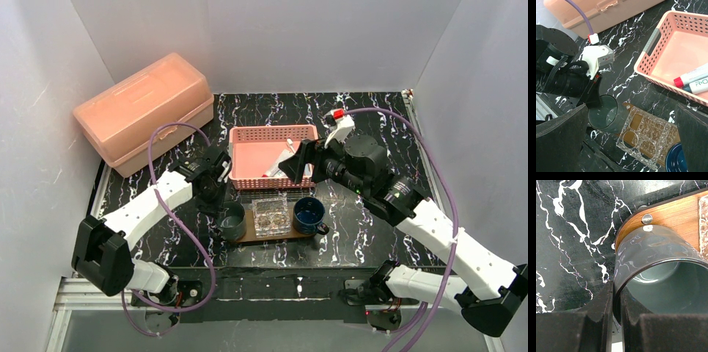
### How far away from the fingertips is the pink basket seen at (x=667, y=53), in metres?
0.385 m

